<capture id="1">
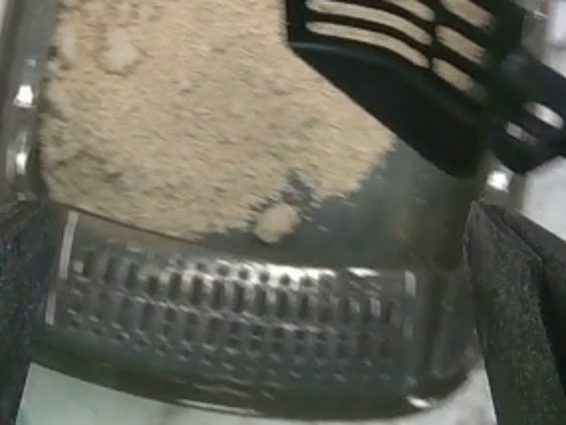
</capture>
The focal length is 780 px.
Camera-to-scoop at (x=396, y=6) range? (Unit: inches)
About 11.2 inches.
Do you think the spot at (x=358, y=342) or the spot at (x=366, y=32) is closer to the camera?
The spot at (x=366, y=32) is in front.
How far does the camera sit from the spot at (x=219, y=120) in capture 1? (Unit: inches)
16.7 inches, roughly.
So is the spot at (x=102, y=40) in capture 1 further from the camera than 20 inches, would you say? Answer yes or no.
no
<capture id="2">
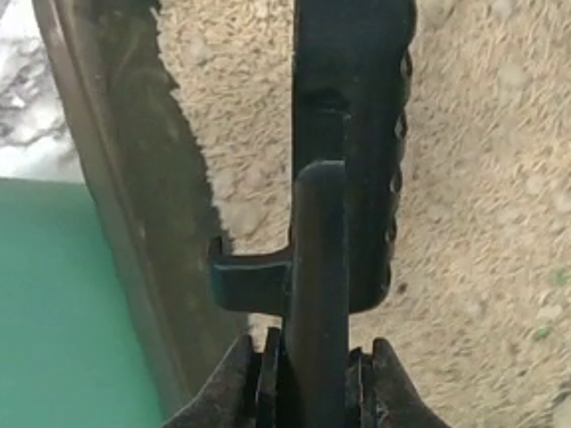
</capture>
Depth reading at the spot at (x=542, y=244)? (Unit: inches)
Around 11.5 inches.
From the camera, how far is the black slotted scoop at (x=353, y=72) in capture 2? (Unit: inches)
Maybe 6.8 inches.
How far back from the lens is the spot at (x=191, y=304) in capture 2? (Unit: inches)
Looks like 12.7 inches.
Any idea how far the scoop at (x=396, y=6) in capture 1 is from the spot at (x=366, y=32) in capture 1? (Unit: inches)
It comes to 1.2 inches.
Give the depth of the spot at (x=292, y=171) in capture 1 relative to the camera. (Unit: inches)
It's roughly 17.0 inches from the lens.
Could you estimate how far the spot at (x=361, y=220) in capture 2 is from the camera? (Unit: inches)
It's 7.2 inches away.
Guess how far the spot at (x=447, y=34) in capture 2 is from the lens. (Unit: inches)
Its depth is about 12.1 inches.
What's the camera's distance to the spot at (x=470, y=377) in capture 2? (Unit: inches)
That's 12.0 inches.
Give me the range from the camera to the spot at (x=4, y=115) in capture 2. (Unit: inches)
Somewhere near 17.6 inches.
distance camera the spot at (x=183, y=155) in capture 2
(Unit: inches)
Somewhere near 13.8 inches.
